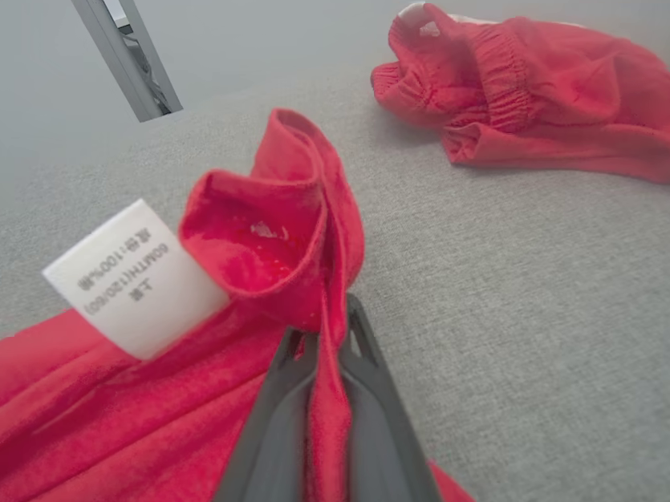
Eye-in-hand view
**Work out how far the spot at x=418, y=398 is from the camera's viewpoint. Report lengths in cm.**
About 12.6 centimetres

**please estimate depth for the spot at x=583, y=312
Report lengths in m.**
About 0.140 metres

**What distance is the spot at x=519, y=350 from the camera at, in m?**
About 0.133 metres

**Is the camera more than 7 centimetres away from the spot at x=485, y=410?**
Yes

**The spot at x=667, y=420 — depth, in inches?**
About 4.5 inches

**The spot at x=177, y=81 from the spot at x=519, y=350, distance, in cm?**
About 62.5 centimetres

